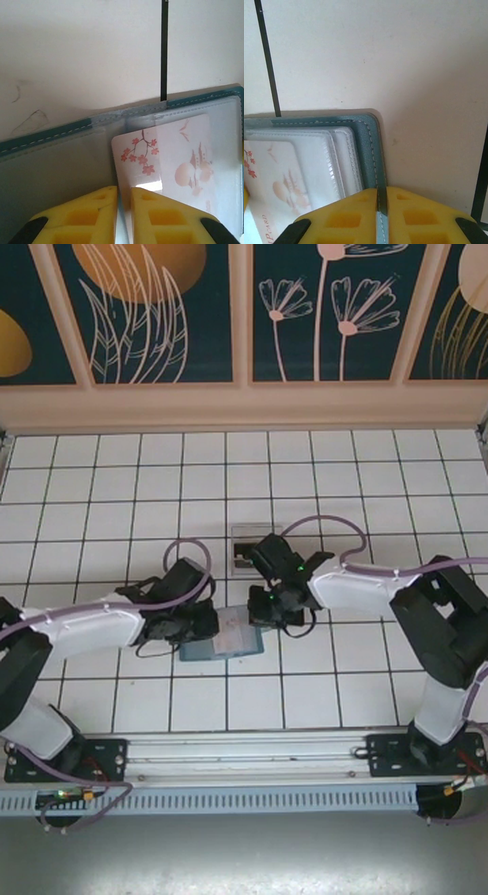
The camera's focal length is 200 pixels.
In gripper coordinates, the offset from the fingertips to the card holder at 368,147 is 0.6 cm to the left, 2.4 cm up and 0.7 cm forward.
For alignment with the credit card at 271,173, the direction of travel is left.
